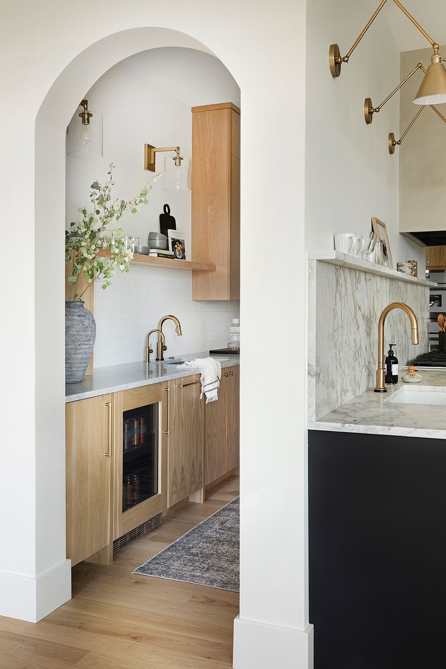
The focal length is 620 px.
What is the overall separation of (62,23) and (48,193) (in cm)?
68

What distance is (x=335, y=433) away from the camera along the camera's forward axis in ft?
6.93

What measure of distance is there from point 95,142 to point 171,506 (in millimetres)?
2077

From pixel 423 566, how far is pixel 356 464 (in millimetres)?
383

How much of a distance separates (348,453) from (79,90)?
1.88 m

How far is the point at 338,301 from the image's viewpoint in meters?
2.47

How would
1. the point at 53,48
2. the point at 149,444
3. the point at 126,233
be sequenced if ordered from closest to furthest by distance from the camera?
the point at 53,48 < the point at 149,444 < the point at 126,233

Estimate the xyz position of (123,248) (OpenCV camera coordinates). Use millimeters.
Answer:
(-495, -429, 3062)

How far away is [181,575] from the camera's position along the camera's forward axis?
2.95m

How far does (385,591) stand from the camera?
6.75ft

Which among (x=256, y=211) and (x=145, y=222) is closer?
(x=256, y=211)

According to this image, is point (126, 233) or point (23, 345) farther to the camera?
point (126, 233)

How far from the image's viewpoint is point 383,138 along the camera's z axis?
3.59 metres

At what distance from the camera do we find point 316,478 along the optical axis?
2145 millimetres

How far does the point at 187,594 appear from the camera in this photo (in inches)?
109

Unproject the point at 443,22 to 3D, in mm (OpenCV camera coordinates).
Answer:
(1256, -1776, 3508)

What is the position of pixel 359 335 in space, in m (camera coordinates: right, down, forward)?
(0.64, 0.00, 2.88)

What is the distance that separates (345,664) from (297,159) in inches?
68.2

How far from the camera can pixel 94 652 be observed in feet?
7.57

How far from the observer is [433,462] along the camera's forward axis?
1995 mm

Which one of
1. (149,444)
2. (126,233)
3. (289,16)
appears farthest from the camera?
(126,233)

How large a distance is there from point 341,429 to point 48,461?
1267mm

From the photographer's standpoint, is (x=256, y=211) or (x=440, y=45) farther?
(x=440, y=45)
